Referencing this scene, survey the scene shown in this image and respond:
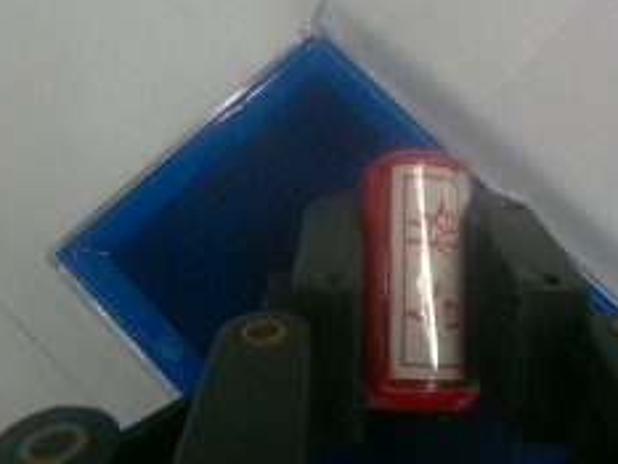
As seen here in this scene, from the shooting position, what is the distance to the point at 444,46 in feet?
0.534

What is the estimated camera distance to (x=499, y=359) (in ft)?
0.257

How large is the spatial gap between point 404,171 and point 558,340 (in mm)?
36

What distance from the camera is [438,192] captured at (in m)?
0.091

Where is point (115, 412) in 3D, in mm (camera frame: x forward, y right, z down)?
(142, -45, 42)

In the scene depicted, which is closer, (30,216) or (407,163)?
(407,163)

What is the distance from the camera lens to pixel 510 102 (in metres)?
0.159

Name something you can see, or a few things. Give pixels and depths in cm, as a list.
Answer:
- small red stamp (415, 279): 8.9 cm
- flat blue box (200, 250): 13.5 cm

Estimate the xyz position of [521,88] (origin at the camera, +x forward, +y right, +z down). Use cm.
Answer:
(15.9, 6.1, -4.1)

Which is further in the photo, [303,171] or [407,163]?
[303,171]

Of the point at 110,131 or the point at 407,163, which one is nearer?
the point at 407,163

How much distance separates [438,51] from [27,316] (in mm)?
129

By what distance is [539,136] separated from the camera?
156mm

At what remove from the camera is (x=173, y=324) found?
0.131 metres

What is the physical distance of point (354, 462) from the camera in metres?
0.124

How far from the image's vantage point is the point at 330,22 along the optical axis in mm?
165

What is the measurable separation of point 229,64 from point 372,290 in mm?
96

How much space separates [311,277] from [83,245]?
75mm
